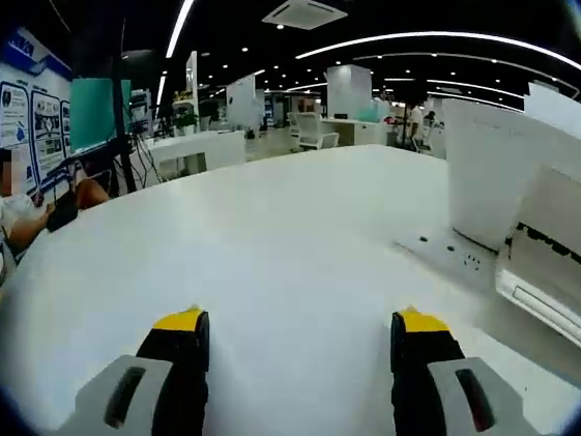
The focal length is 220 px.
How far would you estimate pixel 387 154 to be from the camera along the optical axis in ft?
2.039

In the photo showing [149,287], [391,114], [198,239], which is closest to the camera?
[149,287]

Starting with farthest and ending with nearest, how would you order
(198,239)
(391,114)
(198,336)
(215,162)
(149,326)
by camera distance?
(391,114), (215,162), (198,239), (149,326), (198,336)

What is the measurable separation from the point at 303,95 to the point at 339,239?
571.5 centimetres

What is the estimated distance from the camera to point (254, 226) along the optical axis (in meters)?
0.255

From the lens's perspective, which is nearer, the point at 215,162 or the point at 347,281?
the point at 347,281

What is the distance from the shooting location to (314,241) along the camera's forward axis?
0.219 meters

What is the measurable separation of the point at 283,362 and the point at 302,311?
0.043 meters

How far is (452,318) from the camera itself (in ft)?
0.373

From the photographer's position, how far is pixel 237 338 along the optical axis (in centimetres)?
12.3

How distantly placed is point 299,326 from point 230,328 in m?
0.046

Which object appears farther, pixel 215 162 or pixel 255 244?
pixel 215 162

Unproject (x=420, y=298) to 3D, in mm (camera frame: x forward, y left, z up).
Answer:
(137, -99, -63)

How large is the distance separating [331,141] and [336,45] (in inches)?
101.67

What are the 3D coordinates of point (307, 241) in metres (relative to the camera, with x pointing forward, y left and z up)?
(0.220, -0.017, -0.024)

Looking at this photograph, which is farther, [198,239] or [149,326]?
[198,239]

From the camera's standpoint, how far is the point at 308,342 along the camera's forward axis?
11.9 cm

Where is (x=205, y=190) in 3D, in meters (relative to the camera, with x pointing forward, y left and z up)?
(0.383, 0.158, 0.052)

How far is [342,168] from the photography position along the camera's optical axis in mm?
471

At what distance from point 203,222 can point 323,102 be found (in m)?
5.716

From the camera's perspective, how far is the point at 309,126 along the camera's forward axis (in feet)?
10.114

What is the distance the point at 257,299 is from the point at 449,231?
23.1 cm

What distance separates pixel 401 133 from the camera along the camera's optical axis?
3242mm
